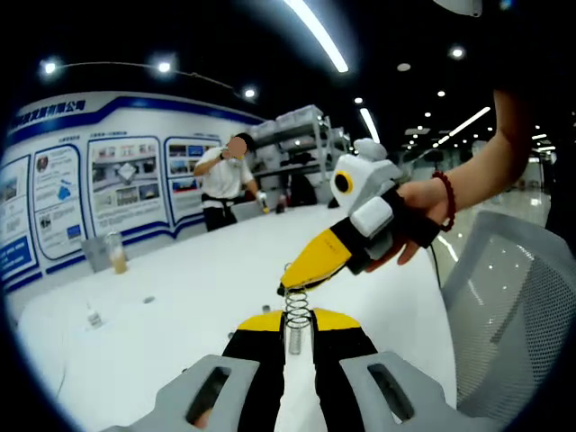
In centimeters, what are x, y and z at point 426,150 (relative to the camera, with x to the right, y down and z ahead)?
(430.5, -225.4, 476.5)

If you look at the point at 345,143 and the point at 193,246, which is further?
the point at 345,143

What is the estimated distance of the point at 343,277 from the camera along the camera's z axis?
1.303ft

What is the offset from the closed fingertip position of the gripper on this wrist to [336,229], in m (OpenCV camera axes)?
(0.028, -0.052, 0.019)

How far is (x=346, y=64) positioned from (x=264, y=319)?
288.3cm

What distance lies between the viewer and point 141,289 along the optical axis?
405mm

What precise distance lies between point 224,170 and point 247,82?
235.1 cm

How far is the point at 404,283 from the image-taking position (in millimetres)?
318

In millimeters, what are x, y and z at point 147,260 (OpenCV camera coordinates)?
(-695, 191, 701)

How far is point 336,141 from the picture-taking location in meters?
3.323

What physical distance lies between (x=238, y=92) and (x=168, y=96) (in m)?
1.233

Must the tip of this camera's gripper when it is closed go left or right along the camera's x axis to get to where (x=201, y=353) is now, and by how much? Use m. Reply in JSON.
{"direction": "left", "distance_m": 0.138}

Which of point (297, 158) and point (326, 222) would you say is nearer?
point (326, 222)

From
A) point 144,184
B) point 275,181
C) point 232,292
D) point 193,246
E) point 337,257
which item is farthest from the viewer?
point 275,181

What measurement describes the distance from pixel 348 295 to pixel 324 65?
333.6 centimetres

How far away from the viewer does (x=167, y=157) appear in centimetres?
187.7

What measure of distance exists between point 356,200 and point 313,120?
7.563 feet

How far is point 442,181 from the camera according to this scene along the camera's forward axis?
6.92 inches

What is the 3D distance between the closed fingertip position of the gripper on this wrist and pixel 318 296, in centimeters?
24.6

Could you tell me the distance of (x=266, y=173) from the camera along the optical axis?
2.665 meters

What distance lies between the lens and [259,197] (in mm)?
1687

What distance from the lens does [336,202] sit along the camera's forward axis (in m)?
1.538

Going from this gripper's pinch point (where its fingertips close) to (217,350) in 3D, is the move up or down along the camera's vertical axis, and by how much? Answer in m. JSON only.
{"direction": "down", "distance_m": 0.131}

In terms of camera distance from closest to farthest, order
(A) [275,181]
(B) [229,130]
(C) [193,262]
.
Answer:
(C) [193,262] → (B) [229,130] → (A) [275,181]

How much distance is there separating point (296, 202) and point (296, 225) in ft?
5.177

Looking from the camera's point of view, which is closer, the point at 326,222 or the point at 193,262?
the point at 193,262

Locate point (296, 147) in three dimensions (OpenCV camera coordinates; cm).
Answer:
(7.9, -156.8, 387.3)
